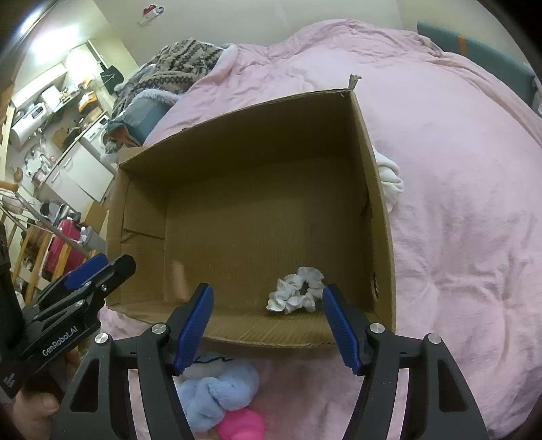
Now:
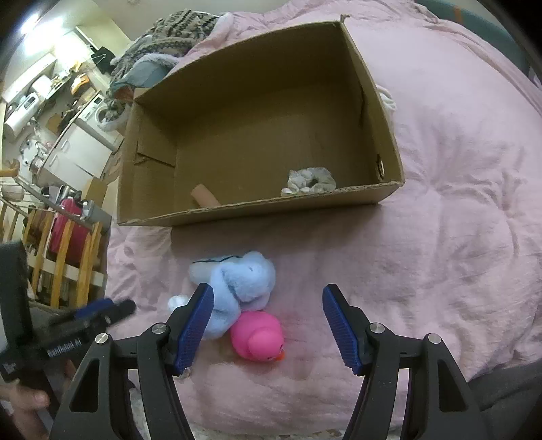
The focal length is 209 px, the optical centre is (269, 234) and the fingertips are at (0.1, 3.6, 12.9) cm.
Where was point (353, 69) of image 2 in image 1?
[358, 150]
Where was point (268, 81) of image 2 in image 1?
[265, 153]
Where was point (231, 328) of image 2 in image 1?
[216, 425]
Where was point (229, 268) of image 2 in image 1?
[214, 385]
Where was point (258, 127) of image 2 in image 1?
[250, 209]
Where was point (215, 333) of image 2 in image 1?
[201, 429]
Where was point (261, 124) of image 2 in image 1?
[254, 205]
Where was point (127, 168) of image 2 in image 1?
[113, 246]
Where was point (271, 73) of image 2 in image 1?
[268, 145]
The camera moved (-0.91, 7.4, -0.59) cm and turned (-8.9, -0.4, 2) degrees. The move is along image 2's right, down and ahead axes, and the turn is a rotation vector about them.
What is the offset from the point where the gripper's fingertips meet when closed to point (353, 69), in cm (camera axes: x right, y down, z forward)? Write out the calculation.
Match in image 1: (358, 150)
Lens distortion: too large to triangulate
Depth by eye: about 14.5 cm
Right of the camera: about 8.3 cm
Down from the camera: about -16.4 cm
Offset = (right, down, depth) - fingertips = (8.3, -16.4, 14.5) - (0.1, 3.6, 12.9) = (8.2, -20.0, 1.6) cm
Between the fingers? no
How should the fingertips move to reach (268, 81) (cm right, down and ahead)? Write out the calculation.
Match in image 1: (265, 153)
Lens distortion: too large to triangulate
Depth by eye: about 21.8 cm
Right of the camera: about -0.1 cm
Down from the camera: about -20.0 cm
Offset = (right, down, depth) - fingertips = (-0.1, -20.0, 21.8) - (0.1, 3.6, 12.9) = (-0.2, -23.6, 8.9) cm
Between the fingers? no
